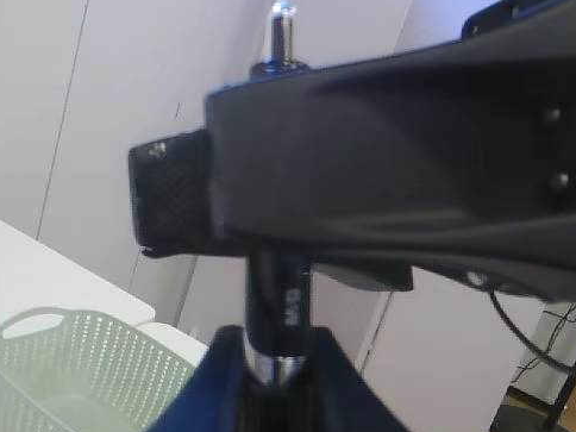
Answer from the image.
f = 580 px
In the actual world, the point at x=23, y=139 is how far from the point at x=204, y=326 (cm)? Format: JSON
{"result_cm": 93.7}
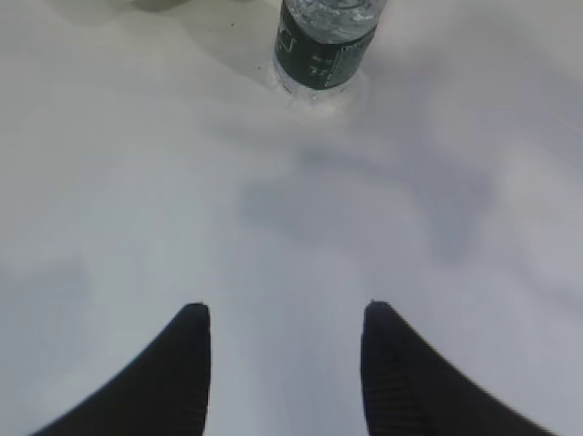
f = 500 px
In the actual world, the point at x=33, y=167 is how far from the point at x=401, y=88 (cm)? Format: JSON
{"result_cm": 26.4}
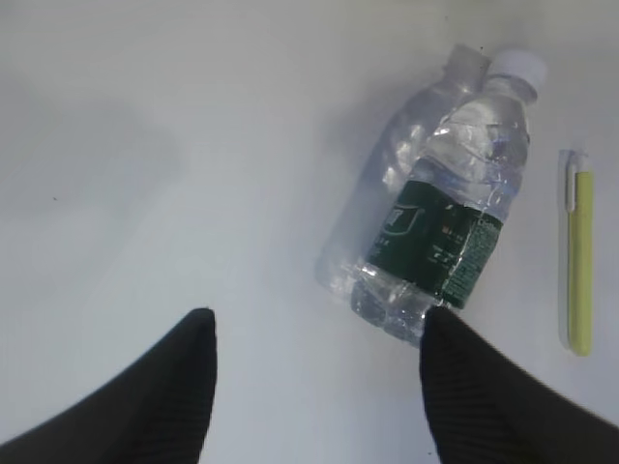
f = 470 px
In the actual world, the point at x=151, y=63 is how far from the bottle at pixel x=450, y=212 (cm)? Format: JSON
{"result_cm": 20.3}
